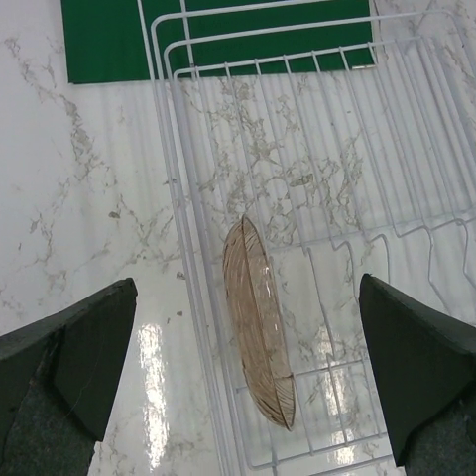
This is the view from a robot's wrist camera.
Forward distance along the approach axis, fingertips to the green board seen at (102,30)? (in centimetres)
32.3 cm
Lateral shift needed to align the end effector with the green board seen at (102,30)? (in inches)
Left: 5.7 in
